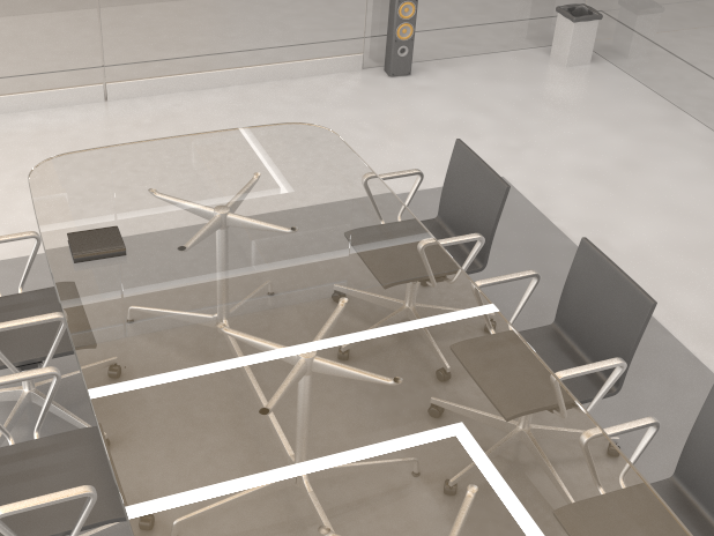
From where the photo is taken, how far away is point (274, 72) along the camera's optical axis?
21.6 ft

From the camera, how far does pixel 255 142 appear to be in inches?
171

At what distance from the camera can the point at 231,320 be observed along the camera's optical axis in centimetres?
330

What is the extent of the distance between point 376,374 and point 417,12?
165 inches

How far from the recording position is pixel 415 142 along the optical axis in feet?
19.7

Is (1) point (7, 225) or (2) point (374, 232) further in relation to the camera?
(1) point (7, 225)

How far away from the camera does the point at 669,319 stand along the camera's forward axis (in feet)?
15.4

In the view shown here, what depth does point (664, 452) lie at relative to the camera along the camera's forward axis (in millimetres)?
3976

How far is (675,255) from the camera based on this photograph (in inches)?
203

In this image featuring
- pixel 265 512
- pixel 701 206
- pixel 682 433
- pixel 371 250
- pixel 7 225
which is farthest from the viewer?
pixel 701 206

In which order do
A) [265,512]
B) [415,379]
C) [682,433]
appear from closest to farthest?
[265,512] → [415,379] → [682,433]

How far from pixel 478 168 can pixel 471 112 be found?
2302 mm

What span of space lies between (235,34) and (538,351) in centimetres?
342

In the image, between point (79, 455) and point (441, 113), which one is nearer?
point (79, 455)

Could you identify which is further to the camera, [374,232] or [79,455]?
[374,232]

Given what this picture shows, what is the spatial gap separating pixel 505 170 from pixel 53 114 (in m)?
2.67

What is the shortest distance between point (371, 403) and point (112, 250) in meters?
1.13

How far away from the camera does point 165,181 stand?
13.2ft

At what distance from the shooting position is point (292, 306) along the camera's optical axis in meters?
3.39

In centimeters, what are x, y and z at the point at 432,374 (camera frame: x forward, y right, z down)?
(315, 23, 33)

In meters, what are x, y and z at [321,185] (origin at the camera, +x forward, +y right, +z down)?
(4.07, -0.14, -0.33)

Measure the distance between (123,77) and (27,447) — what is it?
137 inches

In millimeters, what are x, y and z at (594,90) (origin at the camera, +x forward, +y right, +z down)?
(6772, 1549, -1159)
